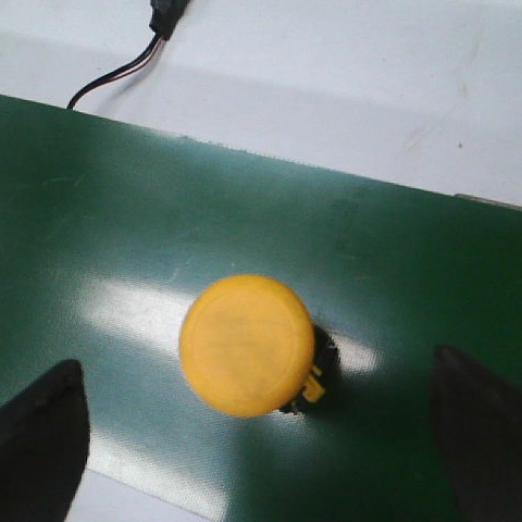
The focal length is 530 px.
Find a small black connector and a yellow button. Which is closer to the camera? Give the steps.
Small black connector: pixel (170, 19), depth ≈ 34.4 cm
Yellow button: pixel (247, 334), depth ≈ 14.6 cm
Depths: 14.6 < 34.4
Closer to the camera: yellow button
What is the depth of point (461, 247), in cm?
21.1
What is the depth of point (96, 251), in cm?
24.0
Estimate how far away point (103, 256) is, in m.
0.239
